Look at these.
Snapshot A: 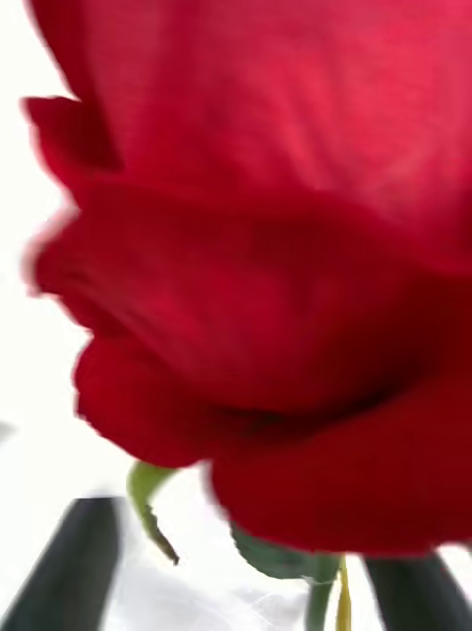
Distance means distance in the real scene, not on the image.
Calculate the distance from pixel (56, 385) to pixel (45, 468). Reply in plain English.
Somewhere around 2.2 cm.

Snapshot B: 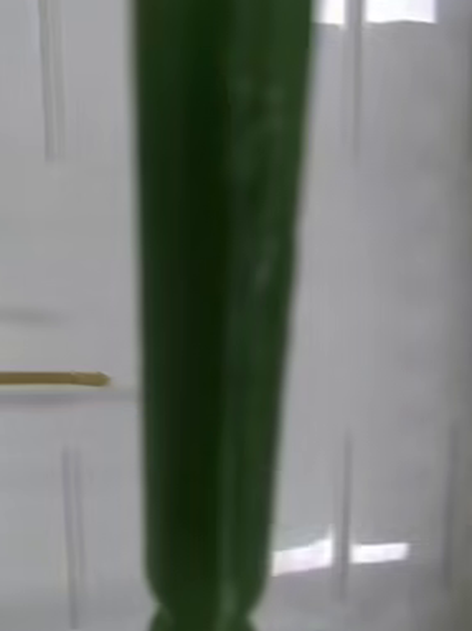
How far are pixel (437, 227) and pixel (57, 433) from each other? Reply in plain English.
Looks like 16.3 cm.

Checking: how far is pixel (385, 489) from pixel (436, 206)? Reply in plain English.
Roughly 11.2 cm.

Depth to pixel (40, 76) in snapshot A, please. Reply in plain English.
Approximately 8.5 cm.

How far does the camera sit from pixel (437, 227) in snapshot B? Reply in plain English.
Roughly 25.8 cm from the viewpoint.

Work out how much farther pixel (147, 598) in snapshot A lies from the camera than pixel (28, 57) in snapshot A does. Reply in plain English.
The gap is 2.4 cm.

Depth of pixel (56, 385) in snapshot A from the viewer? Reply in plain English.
Somewhere near 9.6 cm.

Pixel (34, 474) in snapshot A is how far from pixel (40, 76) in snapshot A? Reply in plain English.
9.6 cm

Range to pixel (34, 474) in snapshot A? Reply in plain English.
About 9.9 cm from the camera.

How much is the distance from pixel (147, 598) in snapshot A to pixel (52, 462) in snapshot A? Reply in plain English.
Approximately 4.9 cm.

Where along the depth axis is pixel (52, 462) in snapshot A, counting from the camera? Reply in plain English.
Around 9.9 cm.

